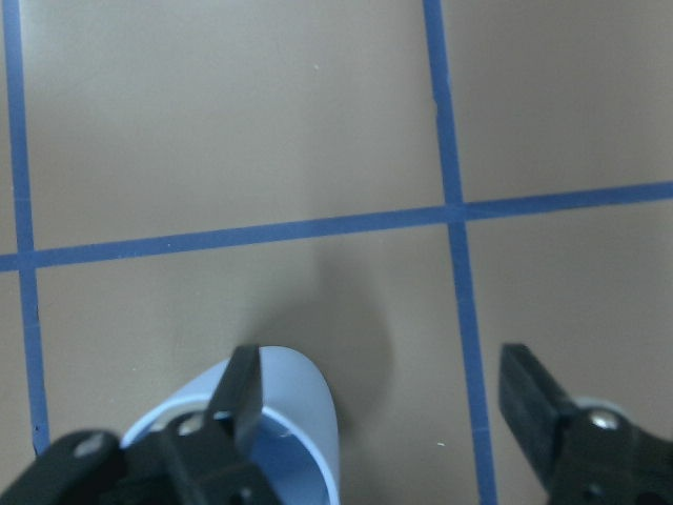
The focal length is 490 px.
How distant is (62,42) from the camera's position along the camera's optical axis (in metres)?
0.276

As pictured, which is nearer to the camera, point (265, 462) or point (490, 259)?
point (265, 462)

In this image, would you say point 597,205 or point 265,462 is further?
point 597,205

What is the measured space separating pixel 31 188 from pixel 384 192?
0.645 ft

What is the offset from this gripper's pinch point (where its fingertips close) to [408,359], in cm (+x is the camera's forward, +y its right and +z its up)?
(10.5, 2.3, -2.0)

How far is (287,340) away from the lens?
10.47 inches

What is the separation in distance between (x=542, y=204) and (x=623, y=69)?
0.086 meters

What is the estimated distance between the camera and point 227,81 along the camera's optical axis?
10.72 inches

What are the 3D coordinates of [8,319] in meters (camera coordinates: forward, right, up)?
(0.271, -0.186, -0.038)

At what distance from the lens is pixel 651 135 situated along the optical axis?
0.264 meters

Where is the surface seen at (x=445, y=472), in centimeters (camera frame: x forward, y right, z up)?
(26.2, 5.3, -11.9)

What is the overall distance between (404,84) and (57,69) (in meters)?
0.195

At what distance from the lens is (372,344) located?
0.265 metres

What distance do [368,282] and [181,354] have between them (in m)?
0.109

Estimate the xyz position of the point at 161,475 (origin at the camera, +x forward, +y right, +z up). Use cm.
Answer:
(9.2, -3.5, -4.2)

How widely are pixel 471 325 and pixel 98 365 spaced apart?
0.669ft

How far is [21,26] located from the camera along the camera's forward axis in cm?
27.8

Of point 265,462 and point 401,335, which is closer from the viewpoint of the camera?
point 265,462

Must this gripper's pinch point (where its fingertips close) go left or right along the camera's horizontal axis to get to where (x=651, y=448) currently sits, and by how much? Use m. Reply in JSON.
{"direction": "right", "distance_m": 0.048}

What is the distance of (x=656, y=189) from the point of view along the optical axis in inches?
10.32

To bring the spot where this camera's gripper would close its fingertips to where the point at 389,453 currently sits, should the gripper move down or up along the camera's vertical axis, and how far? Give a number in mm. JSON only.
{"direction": "down", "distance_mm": 70}

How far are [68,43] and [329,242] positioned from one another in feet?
0.609

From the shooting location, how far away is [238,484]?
0.265 feet

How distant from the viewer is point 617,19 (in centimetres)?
26.7

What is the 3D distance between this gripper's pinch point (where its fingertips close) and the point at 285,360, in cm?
9.4
